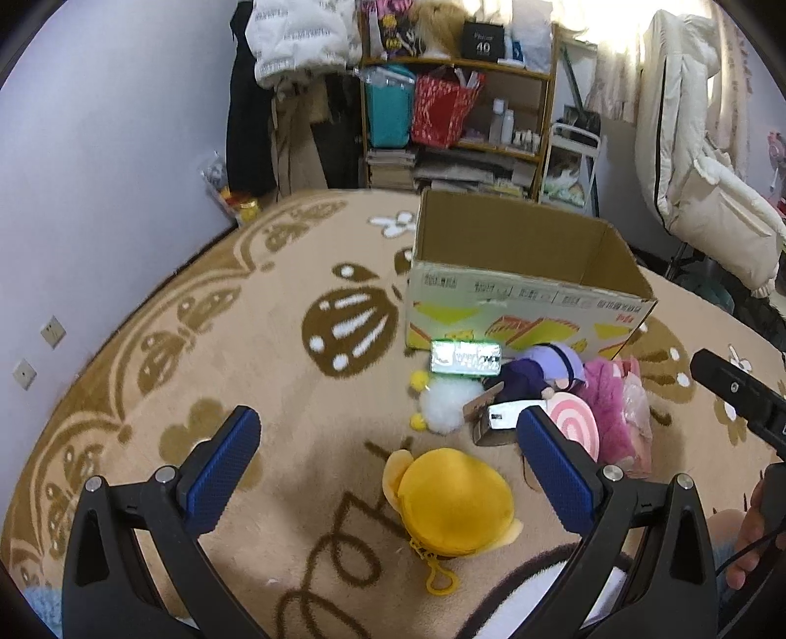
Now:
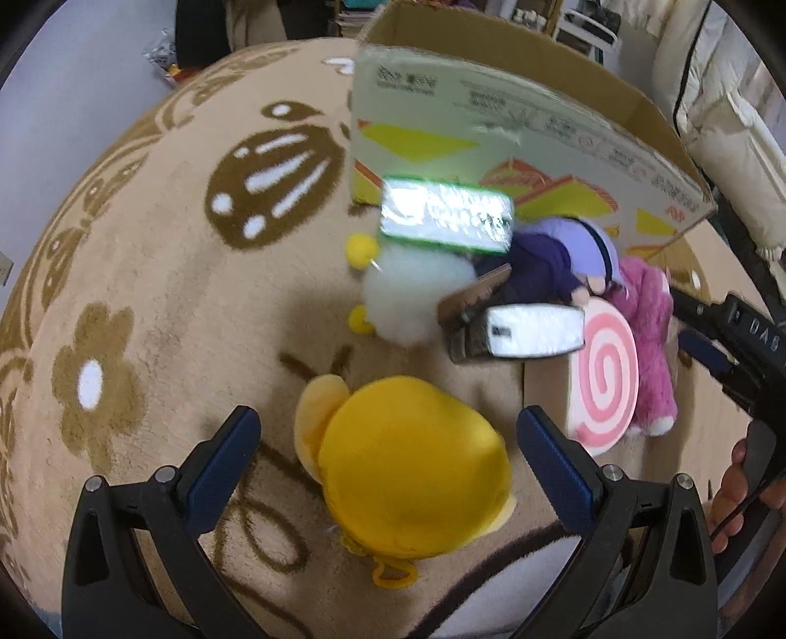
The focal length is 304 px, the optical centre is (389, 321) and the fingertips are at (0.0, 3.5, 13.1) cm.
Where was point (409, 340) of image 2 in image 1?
[448, 432]
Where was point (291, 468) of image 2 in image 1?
[373, 511]
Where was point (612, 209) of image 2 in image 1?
[575, 330]
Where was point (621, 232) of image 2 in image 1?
[588, 342]
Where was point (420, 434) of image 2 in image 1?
[456, 475]
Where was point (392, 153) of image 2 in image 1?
[432, 319]
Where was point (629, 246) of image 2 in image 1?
[598, 349]
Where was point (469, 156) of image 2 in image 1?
[478, 317]
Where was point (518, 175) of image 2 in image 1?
[508, 324]
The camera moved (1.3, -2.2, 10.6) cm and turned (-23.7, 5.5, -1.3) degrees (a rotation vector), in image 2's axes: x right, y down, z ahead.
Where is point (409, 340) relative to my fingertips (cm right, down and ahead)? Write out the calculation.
In image 1: (448, 432)
Lens distortion: too large to triangulate
Depth by eye: about 13.6 cm
Right of the camera = (x - centre x) * depth / focal length = (409 - 389) * 13.6 / 304 = 0.9 cm
Down from the camera = (y - centre y) * depth / focal length = (340 - 321) * 13.6 / 304 = 0.8 cm
Offset = (right, down, depth) - fingertips = (0.9, 0.8, 13.6) - (0.0, 3.5, 13.1) = (0.9, -2.7, 0.5) cm
If I closed now, would that point be between the fingertips? no
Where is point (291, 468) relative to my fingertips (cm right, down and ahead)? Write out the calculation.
In image 1: (373, 511)
Lens distortion: too large to triangulate
Depth by eye: about 13.7 cm
Right of the camera: about -5.0 cm
Down from the camera: about 7.5 cm
Offset = (right, down, depth) - fingertips = (-5.0, 7.5, 13.7) - (0.0, 3.5, 13.1) = (-5.0, 4.0, 0.6) cm
If I closed now, would that point be between the fingertips? no
